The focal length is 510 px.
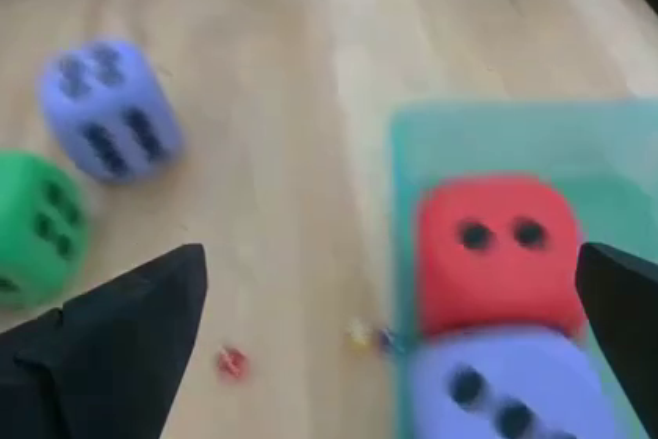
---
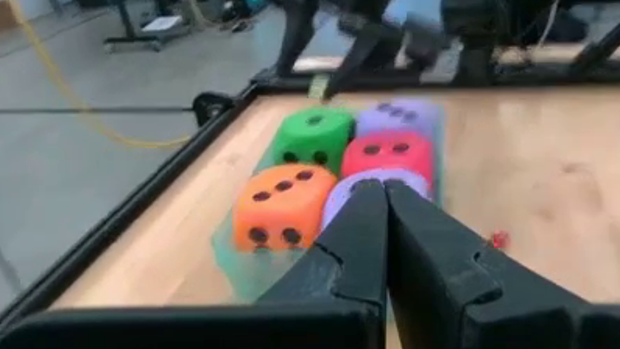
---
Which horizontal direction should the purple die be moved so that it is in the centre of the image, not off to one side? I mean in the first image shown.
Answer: right
